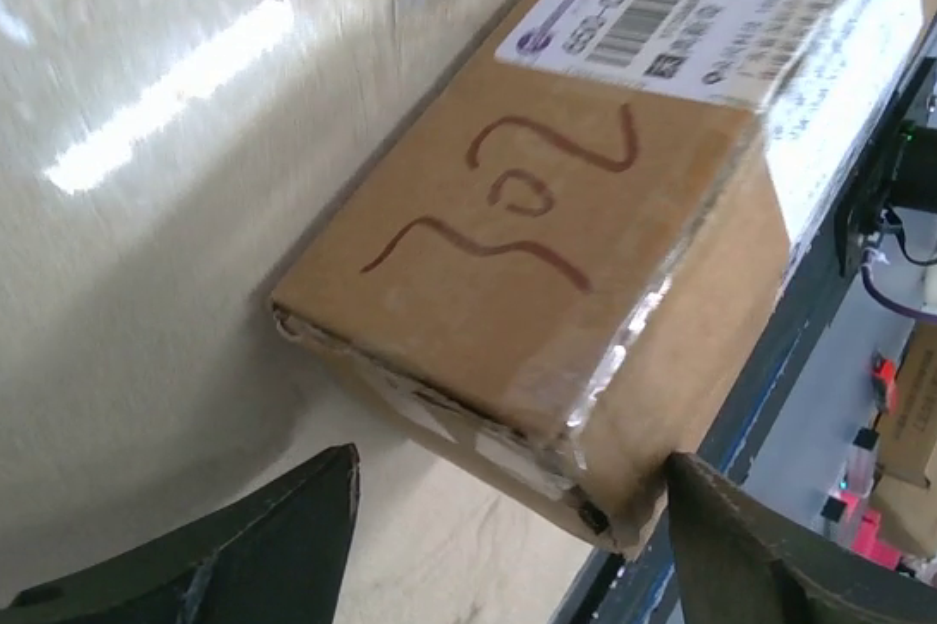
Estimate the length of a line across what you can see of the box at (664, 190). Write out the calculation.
Actual span ≈ 8.7 cm
Opposite edges: (457, 75), (791, 261)
Span in pixels = √((791 − 457)² + (261 − 75)²) = 382 px
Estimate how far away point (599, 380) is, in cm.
10.6
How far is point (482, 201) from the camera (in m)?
0.130
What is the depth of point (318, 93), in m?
0.135
